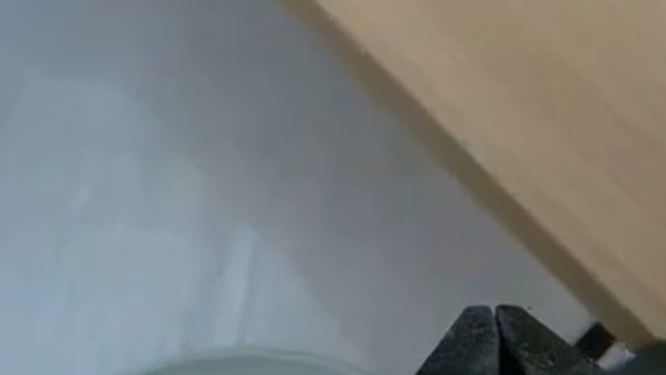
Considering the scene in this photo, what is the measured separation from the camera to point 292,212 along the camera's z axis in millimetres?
273

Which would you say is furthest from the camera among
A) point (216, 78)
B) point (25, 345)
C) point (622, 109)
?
point (216, 78)

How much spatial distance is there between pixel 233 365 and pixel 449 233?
99 millimetres

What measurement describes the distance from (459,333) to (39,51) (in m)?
0.267

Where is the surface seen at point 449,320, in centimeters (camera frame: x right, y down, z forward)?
(4.6, 5.3, 25.4)

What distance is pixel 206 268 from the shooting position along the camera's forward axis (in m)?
0.265

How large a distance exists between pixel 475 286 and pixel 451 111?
0.507 ft

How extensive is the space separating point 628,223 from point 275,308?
170 mm

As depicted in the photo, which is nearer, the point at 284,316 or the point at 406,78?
the point at 406,78

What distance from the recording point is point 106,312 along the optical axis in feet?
0.851

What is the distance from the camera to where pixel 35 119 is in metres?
0.291

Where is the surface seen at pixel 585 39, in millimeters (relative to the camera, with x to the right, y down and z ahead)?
(50, -29, 126)

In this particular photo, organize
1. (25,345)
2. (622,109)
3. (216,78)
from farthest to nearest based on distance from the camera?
1. (216,78)
2. (25,345)
3. (622,109)

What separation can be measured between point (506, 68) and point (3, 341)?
0.217m

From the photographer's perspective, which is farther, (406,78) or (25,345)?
(25,345)

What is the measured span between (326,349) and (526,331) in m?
0.171

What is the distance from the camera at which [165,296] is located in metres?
0.261

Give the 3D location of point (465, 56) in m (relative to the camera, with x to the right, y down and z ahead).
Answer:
(0.025, -0.025, 0.124)

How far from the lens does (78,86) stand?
297 millimetres

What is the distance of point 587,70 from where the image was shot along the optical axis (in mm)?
123

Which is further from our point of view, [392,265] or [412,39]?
[392,265]

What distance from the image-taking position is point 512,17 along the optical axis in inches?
5.02

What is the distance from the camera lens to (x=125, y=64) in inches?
11.84
